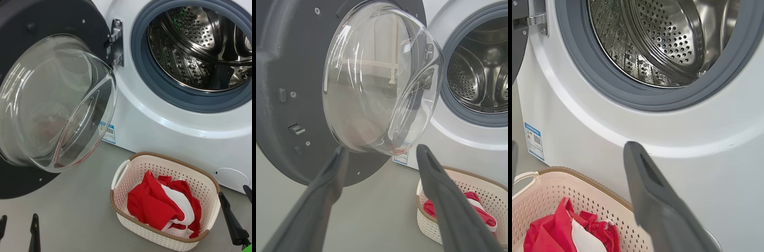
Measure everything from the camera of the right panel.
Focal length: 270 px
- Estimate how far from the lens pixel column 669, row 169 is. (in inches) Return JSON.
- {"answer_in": 18}
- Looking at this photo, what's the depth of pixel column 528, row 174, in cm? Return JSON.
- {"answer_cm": 48}
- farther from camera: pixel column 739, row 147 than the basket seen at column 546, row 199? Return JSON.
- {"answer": false}
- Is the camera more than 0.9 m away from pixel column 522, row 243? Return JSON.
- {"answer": false}
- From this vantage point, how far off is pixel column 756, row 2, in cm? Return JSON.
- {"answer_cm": 31}
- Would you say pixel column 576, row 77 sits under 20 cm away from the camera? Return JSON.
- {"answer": false}
